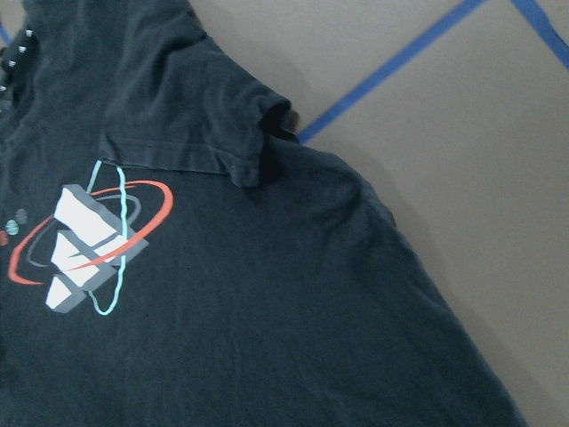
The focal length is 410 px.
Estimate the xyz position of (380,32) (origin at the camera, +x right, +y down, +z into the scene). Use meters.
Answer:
(0.066, -0.125, 0.285)

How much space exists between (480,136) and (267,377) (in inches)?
9.12

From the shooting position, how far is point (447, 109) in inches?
10.69

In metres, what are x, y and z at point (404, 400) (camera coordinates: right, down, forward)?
(0.081, 0.129, 0.281)

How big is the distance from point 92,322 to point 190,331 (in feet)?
0.366

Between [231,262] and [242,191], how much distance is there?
60mm

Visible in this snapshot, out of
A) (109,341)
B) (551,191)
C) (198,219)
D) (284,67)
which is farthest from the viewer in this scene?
(109,341)

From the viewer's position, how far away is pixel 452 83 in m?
0.270

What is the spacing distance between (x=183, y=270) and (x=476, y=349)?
0.233 metres

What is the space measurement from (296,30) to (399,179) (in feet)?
0.445

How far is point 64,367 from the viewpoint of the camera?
39.4cm

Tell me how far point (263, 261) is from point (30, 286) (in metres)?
0.270

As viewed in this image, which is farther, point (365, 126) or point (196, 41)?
point (196, 41)

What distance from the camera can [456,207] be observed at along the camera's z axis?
0.893ft

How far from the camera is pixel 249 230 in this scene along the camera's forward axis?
32.8 cm

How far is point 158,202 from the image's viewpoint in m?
0.364

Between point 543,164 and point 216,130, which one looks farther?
point 216,130

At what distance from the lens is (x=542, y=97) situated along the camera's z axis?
0.823ft

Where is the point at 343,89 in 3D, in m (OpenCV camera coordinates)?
(0.042, -0.089, 0.297)

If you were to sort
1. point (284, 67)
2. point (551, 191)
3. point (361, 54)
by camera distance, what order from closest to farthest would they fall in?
point (551, 191)
point (361, 54)
point (284, 67)

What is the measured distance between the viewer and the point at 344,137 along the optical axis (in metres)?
0.298

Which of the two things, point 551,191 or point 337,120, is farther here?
point 337,120

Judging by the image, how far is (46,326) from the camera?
1.346 feet
